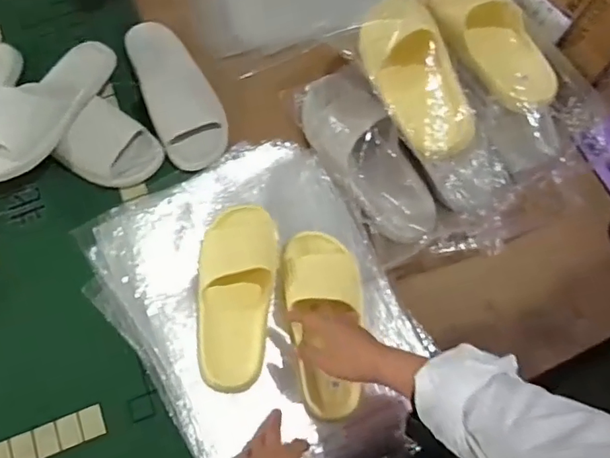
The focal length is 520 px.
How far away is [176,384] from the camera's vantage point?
0.661 meters

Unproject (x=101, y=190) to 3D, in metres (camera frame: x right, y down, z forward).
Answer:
(-0.303, -0.057, 0.760)

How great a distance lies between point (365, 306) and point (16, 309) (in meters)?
0.490

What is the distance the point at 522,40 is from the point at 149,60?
0.517 meters

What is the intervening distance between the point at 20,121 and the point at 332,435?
0.594 meters

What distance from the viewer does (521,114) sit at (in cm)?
65.4

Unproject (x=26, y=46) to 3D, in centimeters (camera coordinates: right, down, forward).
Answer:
(-45.6, -29.8, 82.9)

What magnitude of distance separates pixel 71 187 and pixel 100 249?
11.4 cm

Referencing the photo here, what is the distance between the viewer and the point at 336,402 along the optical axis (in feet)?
2.142

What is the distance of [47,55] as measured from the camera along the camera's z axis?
847mm

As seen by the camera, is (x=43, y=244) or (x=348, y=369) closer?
(x=348, y=369)

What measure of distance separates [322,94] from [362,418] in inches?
18.45

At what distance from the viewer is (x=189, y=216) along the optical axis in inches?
28.47

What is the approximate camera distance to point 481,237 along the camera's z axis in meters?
0.742

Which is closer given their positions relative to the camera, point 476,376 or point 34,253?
point 476,376

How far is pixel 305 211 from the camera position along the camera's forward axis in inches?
29.94

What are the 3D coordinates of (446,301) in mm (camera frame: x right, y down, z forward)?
(201, 103, 749)

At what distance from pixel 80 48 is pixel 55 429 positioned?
1.777 feet

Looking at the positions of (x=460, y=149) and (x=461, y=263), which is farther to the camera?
(x=461, y=263)

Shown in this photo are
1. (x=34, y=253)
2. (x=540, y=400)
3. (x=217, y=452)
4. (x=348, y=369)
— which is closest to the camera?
(x=540, y=400)

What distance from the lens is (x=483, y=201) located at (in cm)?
64.4

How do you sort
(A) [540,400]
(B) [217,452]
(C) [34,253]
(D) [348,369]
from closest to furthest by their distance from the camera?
(A) [540,400]
(D) [348,369]
(C) [34,253]
(B) [217,452]

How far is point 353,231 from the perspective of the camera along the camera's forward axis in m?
0.744
